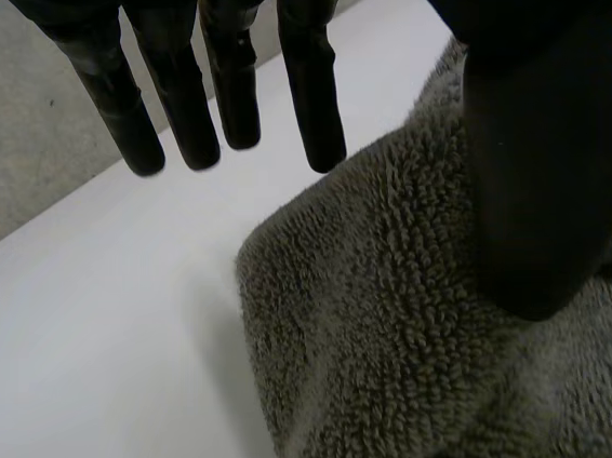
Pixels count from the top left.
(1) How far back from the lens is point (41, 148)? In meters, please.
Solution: Approximately 0.525 meters.
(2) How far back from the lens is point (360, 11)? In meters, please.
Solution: Approximately 0.614 meters.
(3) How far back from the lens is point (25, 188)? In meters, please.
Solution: Approximately 0.530 meters.
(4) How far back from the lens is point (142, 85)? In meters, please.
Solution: Approximately 0.560 meters.
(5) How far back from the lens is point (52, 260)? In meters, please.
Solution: Approximately 0.396 meters.
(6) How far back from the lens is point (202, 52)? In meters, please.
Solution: Approximately 0.581 meters.
